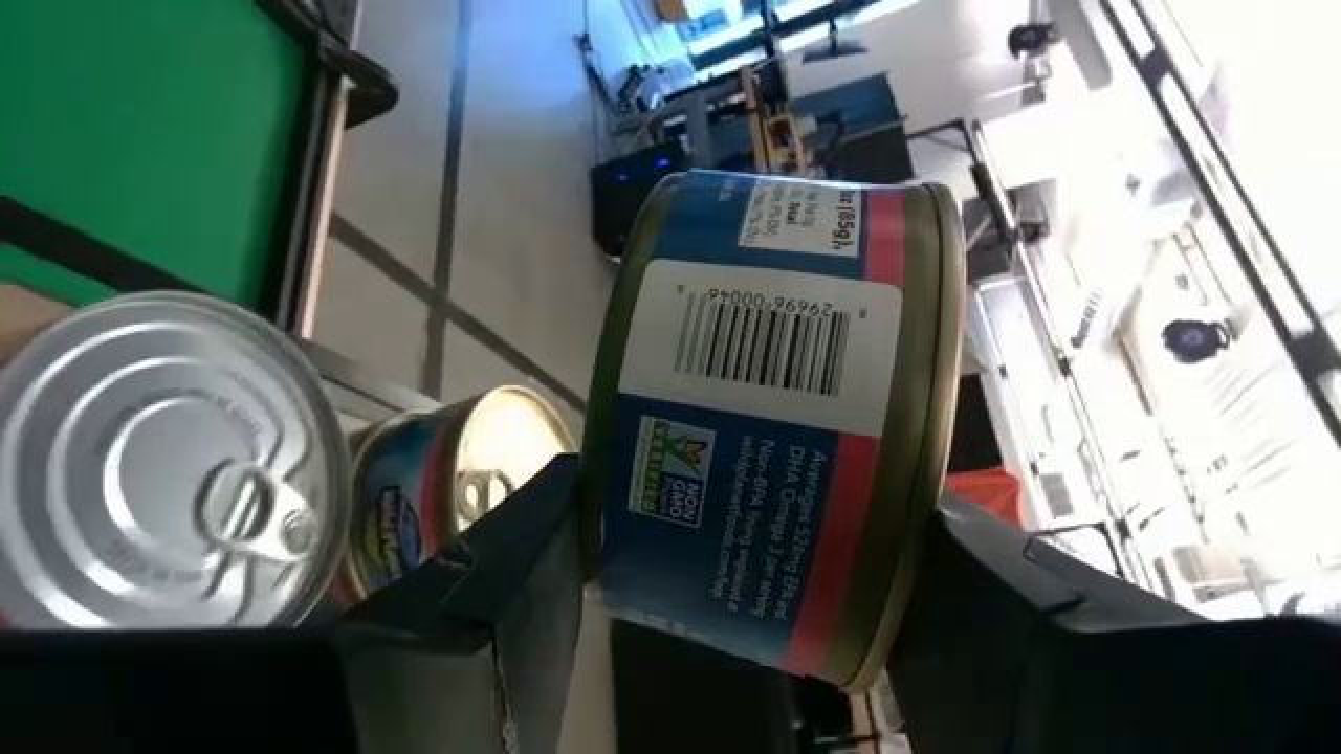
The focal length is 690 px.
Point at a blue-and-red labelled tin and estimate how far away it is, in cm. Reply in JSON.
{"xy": [776, 380], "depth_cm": 8.7}
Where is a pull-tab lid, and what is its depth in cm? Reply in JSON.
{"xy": [174, 457], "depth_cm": 14.5}
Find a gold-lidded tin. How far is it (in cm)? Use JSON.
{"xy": [445, 461], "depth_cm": 20.8}
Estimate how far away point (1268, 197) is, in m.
2.371
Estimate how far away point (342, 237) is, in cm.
167.1
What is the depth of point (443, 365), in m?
1.941
